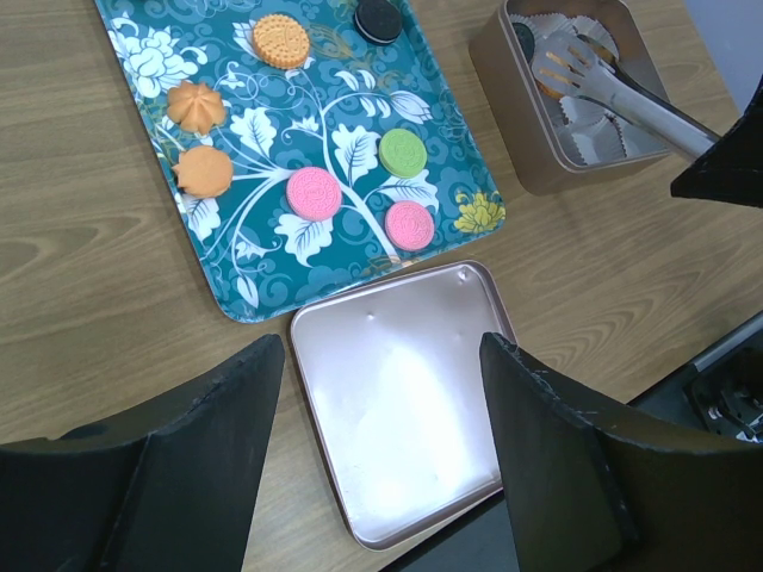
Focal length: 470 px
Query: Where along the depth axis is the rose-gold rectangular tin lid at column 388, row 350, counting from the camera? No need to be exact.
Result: 0.37 m.
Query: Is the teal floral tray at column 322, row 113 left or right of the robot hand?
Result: Left.
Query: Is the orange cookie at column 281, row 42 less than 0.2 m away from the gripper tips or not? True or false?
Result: False.
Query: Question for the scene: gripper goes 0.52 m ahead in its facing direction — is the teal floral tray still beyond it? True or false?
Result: False.
